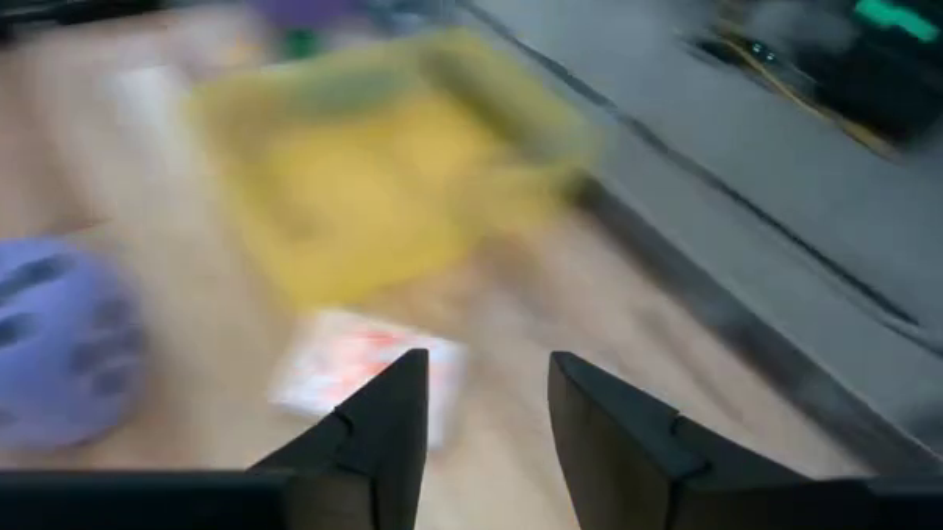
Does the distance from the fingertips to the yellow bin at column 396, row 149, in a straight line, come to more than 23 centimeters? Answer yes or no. Yes
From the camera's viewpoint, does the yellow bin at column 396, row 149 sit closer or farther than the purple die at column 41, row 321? farther
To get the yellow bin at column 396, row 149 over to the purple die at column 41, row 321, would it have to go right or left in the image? left
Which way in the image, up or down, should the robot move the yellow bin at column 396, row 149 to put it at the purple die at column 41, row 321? down
